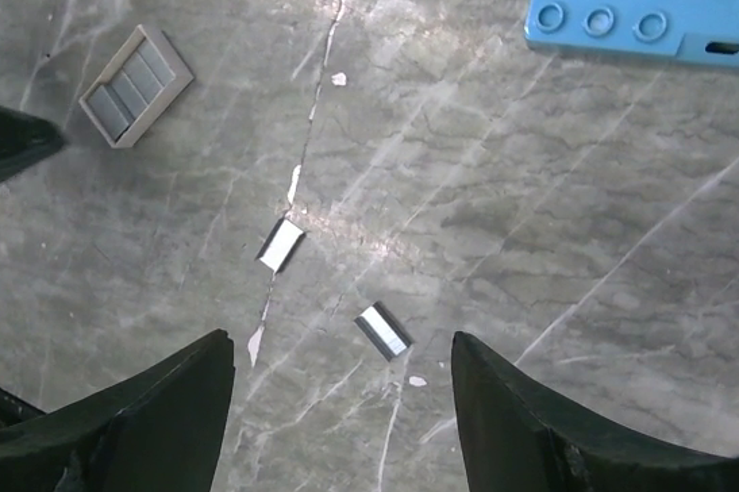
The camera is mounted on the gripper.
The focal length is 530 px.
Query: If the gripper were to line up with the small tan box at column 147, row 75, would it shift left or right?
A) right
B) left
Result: B)
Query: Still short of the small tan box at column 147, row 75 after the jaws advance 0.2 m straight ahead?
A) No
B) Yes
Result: A)
